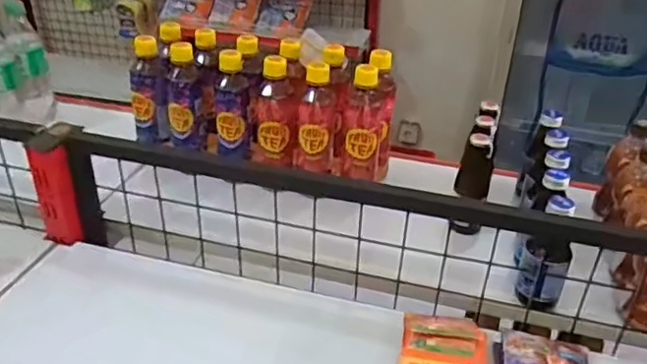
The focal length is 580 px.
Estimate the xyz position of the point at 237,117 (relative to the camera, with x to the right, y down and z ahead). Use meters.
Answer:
(-0.125, -0.094, 0.851)

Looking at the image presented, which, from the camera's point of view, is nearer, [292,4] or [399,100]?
[292,4]

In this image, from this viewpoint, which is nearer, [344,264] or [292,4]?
[344,264]

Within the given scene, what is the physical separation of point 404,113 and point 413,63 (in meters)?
0.23

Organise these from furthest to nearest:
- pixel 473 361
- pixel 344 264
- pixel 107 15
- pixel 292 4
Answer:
pixel 107 15 → pixel 292 4 → pixel 344 264 → pixel 473 361

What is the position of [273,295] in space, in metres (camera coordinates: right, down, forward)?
(-0.064, 0.145, 0.748)

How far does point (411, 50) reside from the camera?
2.53 metres

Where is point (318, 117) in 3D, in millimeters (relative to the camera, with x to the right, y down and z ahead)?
(-7, -88, 799)

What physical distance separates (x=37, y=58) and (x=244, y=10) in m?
1.50

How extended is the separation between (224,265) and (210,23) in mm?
1841

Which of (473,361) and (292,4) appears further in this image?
(292,4)

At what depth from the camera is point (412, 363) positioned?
55.5cm

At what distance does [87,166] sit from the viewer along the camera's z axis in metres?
0.75

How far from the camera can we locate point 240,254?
74.4 cm

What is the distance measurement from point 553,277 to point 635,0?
1.17 m

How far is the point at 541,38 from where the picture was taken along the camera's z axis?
1.62 metres

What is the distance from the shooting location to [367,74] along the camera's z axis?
2.579 feet

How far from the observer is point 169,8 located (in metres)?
2.55

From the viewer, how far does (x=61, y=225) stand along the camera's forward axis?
754mm

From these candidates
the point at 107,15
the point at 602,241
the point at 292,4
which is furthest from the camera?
the point at 107,15

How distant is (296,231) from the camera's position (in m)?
0.69

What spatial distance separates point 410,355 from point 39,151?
0.49 meters

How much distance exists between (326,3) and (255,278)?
1.87m
